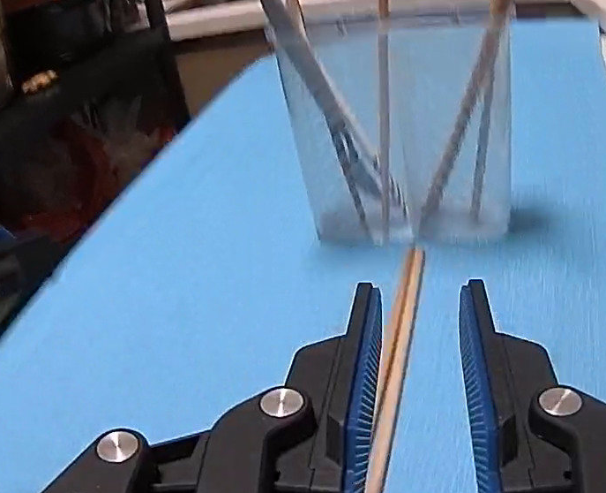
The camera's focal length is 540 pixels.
<question>Does the surface at (453, 254) appear deeper in the image than the surface at (33, 34)? True or false?</question>
<answer>False</answer>
<question>Need depth of the surface at (4, 440) from the camera.</question>
<answer>28.9 cm</answer>
<question>What's farther from the viewpoint: the surface at (460, 256) or the surface at (295, 433)?</question>
<answer>The surface at (460, 256)</answer>
